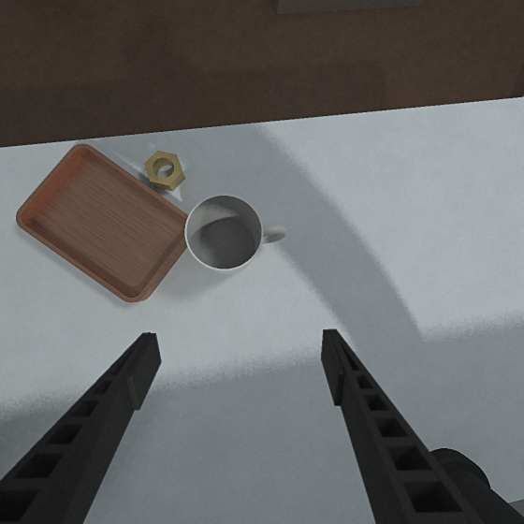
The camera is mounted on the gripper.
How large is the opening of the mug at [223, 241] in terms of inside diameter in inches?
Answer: 2.7
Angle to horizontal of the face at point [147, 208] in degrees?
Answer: 0
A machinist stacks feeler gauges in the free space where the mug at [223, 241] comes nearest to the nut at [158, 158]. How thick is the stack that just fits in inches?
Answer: 2.4
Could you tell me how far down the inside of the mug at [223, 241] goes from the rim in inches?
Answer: 3.5
